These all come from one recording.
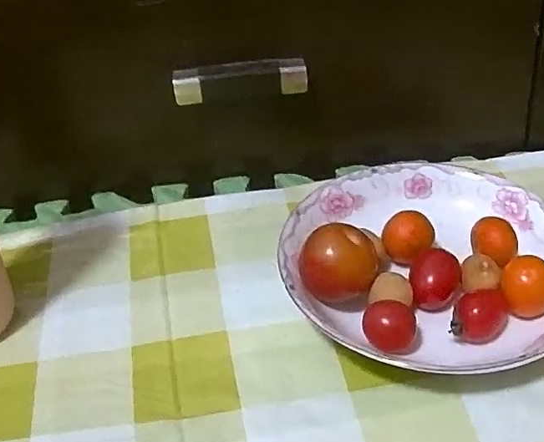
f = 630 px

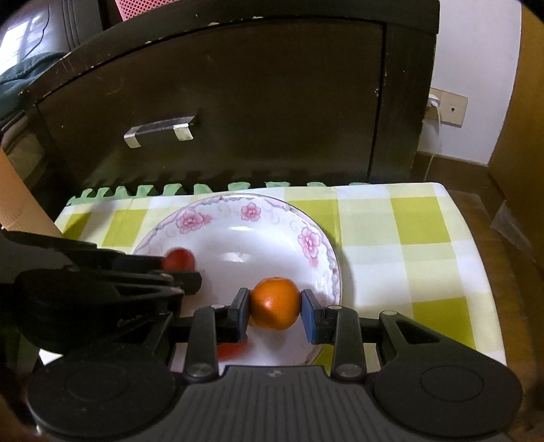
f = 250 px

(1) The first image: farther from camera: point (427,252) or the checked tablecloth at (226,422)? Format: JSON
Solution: {"answer": "point (427,252)"}
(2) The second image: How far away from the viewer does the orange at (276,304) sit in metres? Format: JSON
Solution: {"answer_m": 0.131}
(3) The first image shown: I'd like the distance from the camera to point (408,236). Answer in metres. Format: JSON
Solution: {"answer_m": 0.362}
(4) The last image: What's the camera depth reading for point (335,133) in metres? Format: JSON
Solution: {"answer_m": 0.230}
